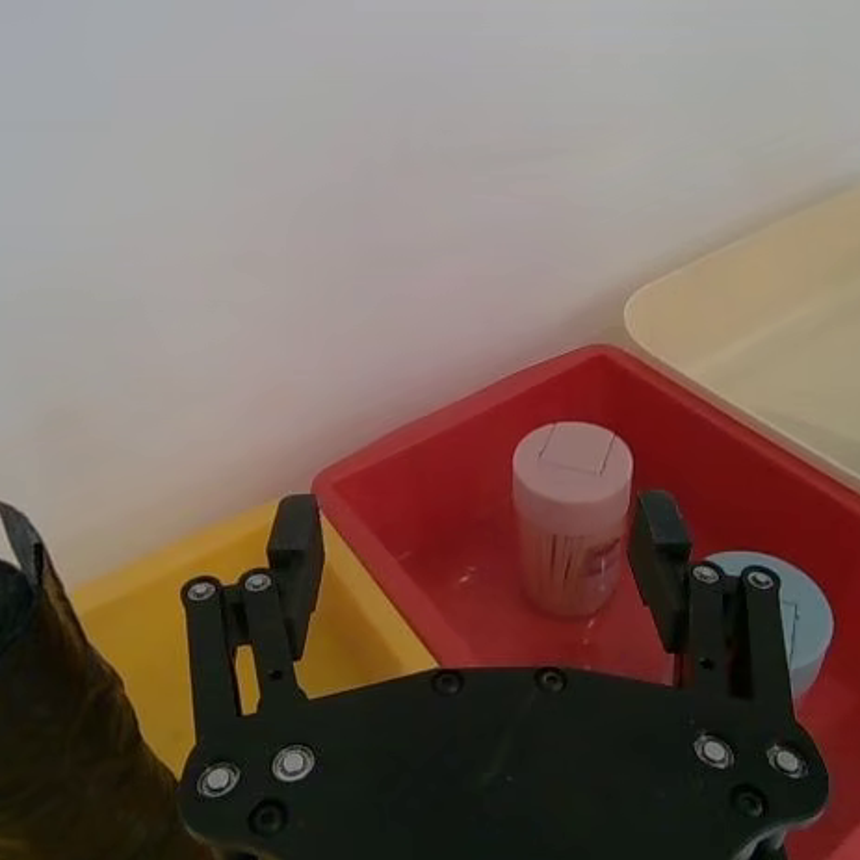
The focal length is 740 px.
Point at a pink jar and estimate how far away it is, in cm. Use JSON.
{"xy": [573, 465], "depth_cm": 30.3}
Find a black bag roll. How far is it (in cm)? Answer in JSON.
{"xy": [12, 743], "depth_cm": 15.6}
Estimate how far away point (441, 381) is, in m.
0.40
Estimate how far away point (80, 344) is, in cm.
28.5
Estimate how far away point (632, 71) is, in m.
0.37
